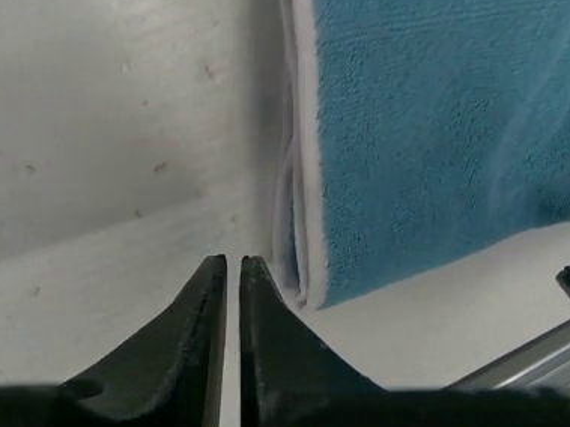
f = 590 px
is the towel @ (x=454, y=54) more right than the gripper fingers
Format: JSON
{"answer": true}
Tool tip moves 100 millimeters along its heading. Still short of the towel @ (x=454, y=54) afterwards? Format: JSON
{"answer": false}
